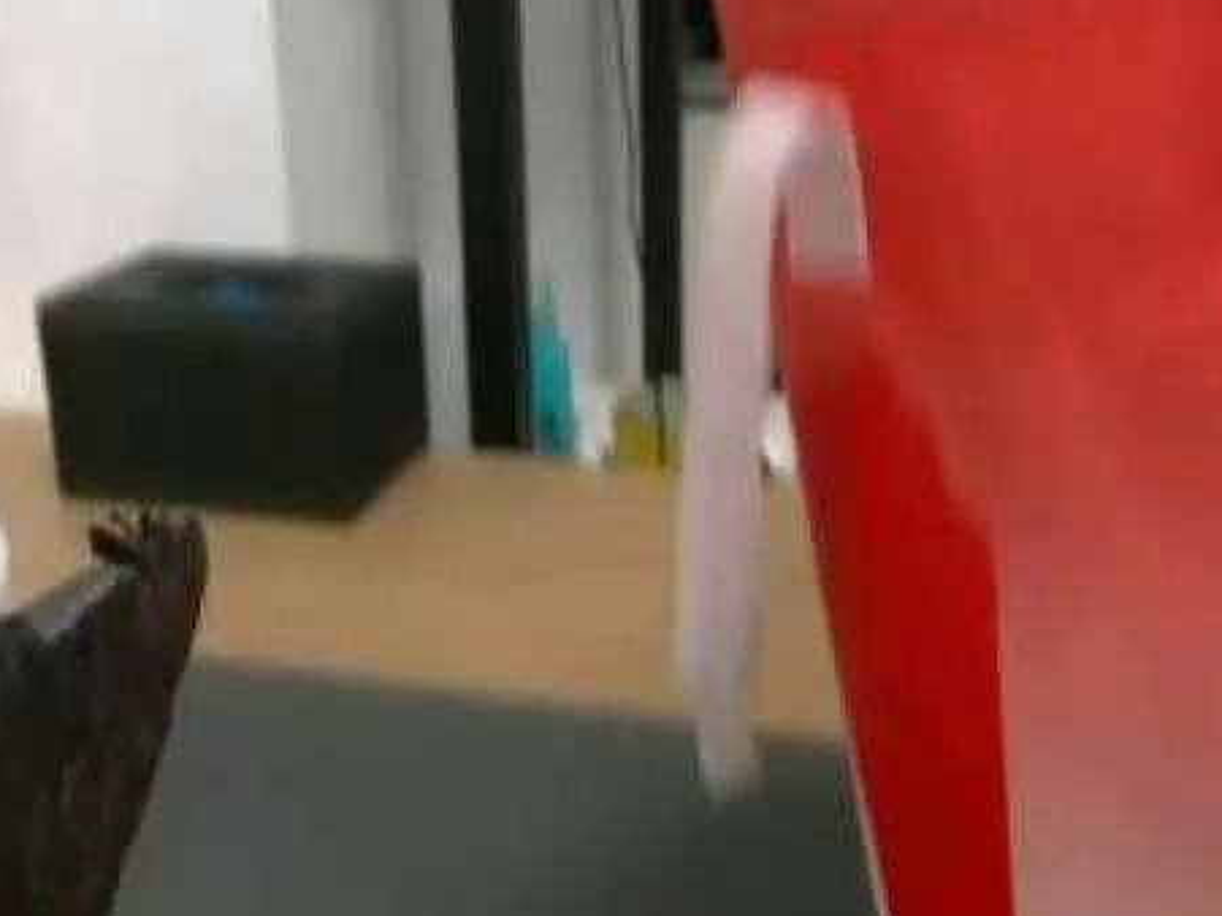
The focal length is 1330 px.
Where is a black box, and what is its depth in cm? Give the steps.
Location: (209, 378)
Edge pixels: (47, 377), (423, 391)
Size in the image = √((423 − 47)² + (391 − 377)²) = 376 px
Real size ≈ 22.6 cm
Distance from the camera = focal length × real size / size in the image = 1330 × 22.6 / 376 = 79.9 cm
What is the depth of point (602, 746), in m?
0.59
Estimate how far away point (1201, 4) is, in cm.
17.4
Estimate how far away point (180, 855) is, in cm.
53.0
